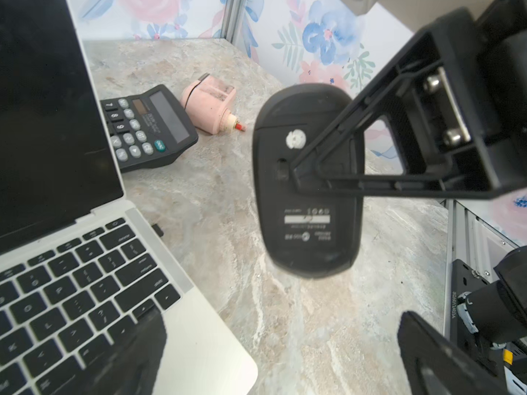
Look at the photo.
how much do i slide the jaws over and up or down so they're lined up on the black mouse
(Unit: cm) Format: JSON Count right and up as positive.
Answer: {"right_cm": 1.2, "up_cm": 1.2}
To grab the calculator, do I steer left or right? Format: JSON
Answer: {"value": "left"}
Tell me the along-axis distance from the gripper's tips to the calculator. (Unit: cm) Format: JSON
Answer: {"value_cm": 25.3}
